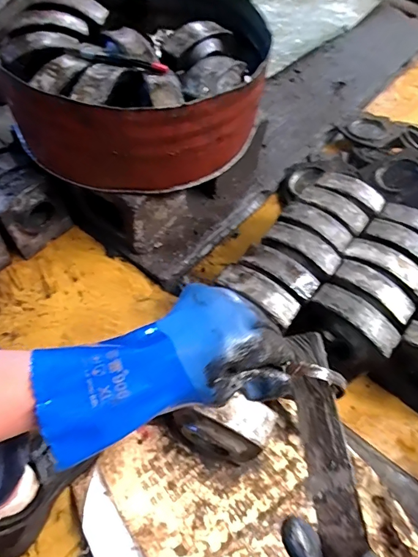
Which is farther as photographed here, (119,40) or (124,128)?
(119,40)

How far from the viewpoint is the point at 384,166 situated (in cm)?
102.9

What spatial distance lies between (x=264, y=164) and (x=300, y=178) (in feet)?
0.355

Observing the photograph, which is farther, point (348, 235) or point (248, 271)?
point (348, 235)

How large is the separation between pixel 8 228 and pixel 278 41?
1097 mm

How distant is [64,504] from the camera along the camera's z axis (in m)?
0.696

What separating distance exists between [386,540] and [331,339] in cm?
34.0

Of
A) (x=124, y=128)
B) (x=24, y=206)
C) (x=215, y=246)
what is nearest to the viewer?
(x=124, y=128)

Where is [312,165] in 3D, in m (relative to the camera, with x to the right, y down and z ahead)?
(0.273, -0.300, 1.098)

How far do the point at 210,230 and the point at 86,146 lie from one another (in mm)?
361

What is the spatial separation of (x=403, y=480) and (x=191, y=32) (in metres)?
0.913

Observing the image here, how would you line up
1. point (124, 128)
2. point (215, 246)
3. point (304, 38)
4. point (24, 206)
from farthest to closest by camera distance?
point (304, 38)
point (215, 246)
point (24, 206)
point (124, 128)

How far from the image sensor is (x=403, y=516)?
2.314ft

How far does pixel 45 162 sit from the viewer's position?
83.9cm

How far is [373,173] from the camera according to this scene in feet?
3.403

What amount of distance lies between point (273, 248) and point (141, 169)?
29.9 cm

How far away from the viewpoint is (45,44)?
741 millimetres

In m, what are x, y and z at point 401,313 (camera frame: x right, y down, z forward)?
(0.350, 0.063, 0.776)

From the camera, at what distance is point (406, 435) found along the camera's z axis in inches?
32.22

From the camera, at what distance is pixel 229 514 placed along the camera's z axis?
709 millimetres

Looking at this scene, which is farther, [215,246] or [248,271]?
[215,246]

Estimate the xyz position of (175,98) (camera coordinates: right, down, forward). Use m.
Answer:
(-0.056, -0.302, 0.682)

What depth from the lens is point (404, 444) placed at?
80.9 cm
